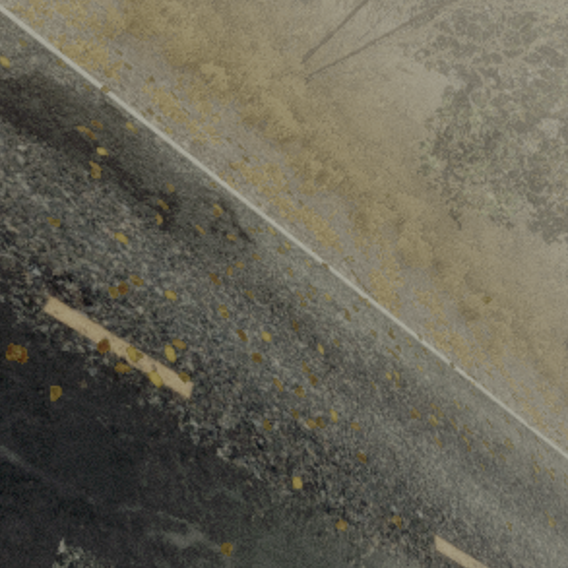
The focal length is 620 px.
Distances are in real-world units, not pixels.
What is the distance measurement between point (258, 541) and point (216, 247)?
128 inches

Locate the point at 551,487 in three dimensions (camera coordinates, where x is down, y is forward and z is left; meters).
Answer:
(3.23, 10.76, -4.35)

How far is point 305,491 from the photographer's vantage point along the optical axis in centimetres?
617

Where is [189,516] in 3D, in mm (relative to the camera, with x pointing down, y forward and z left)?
(1748, 5037, 738)

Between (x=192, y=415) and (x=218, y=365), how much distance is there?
71 centimetres

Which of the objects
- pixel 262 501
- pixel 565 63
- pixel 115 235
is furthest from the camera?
pixel 565 63

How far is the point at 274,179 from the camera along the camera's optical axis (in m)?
10.1

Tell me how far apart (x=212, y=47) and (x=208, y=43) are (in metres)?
0.89

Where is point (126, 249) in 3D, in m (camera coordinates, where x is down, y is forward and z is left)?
(-0.37, 6.12, 1.56)

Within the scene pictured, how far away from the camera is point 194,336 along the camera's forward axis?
6.17 meters

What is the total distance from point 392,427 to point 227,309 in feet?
8.92

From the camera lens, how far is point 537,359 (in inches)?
600

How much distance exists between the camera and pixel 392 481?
24.1ft

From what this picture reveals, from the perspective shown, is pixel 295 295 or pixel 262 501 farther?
pixel 295 295

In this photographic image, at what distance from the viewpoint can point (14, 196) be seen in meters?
5.38

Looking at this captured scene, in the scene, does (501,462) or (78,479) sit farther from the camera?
(501,462)

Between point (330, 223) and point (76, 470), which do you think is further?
point (330, 223)

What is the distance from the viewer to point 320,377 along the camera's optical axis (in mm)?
7437

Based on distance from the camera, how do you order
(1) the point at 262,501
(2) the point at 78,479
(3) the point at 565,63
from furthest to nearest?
1. (3) the point at 565,63
2. (1) the point at 262,501
3. (2) the point at 78,479

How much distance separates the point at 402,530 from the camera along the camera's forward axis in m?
6.97

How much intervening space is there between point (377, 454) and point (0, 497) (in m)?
4.42

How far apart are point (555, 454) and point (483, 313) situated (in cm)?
283

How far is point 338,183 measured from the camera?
451 inches
